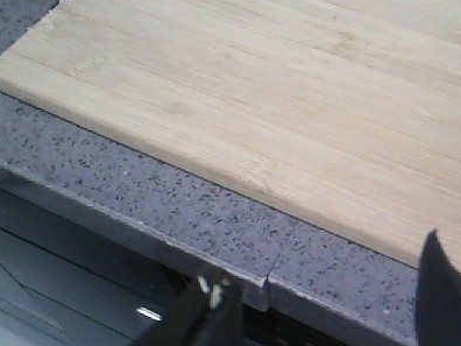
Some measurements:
Compute the depth of the cutting board at pixel x=373, y=85 in camera coordinates.
1: 34.8 centimetres
2: 70.7 centimetres
3: 17.1 centimetres
-> 1: 34.8 centimetres
Is the robot's tool lined up with the cutting board at pixel x=373, y=85, allowing 5 centimetres of error?
1: No
2: Yes
-> 2: Yes
